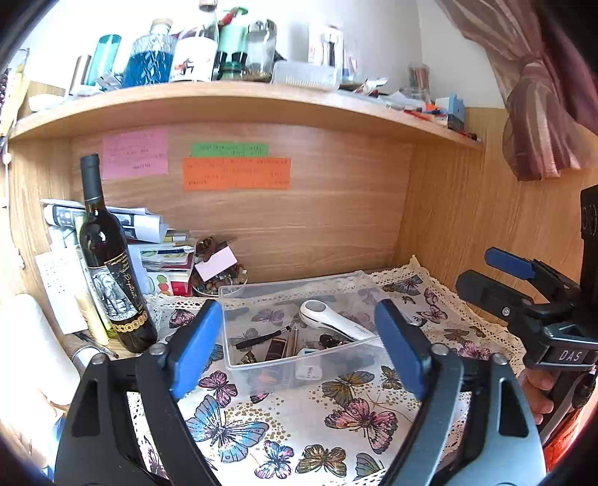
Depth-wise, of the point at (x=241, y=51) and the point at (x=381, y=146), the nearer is the point at (x=241, y=51).
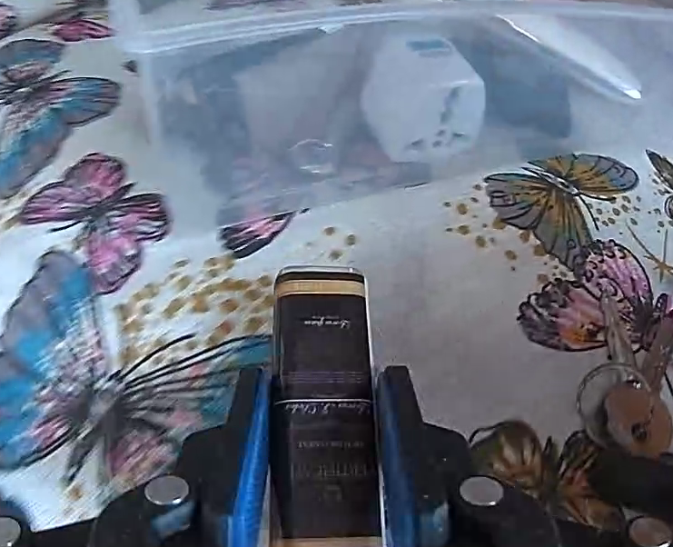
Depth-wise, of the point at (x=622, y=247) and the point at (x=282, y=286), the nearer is the point at (x=282, y=286).
